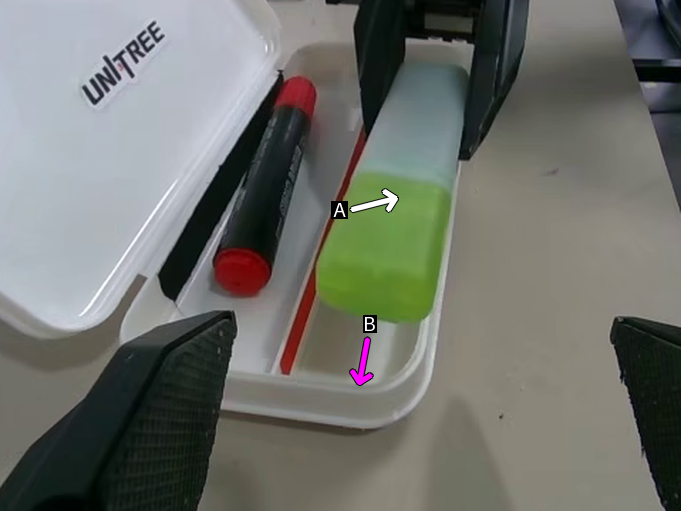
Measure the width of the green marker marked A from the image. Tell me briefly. Roughly 0.027 m.
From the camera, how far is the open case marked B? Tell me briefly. About 0.164 m.
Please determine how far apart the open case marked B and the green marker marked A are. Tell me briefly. Approximately 0.056 m.
